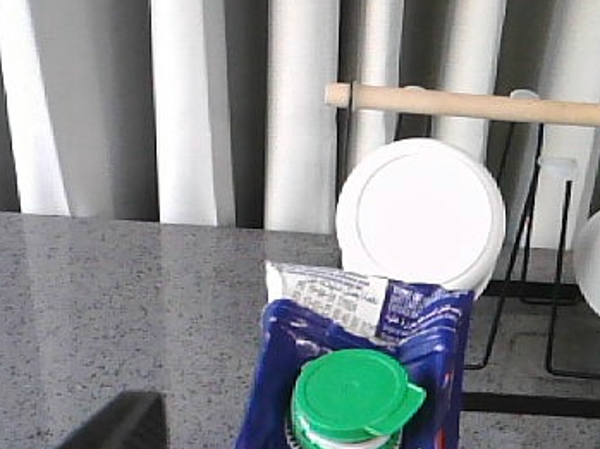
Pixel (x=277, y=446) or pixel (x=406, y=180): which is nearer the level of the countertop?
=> pixel (x=406, y=180)
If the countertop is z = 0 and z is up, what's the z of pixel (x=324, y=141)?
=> around 8.8 centimetres
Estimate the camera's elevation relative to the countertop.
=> around 33.5 centimetres
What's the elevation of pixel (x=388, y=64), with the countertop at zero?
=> around 15.9 centimetres
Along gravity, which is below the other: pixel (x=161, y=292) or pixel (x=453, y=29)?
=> pixel (x=161, y=292)
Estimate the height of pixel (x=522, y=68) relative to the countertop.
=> around 15.2 centimetres
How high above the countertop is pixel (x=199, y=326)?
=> around 0.0 centimetres
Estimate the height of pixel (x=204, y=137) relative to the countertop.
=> around 8.2 centimetres
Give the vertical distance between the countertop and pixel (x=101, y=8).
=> around 16.6 centimetres
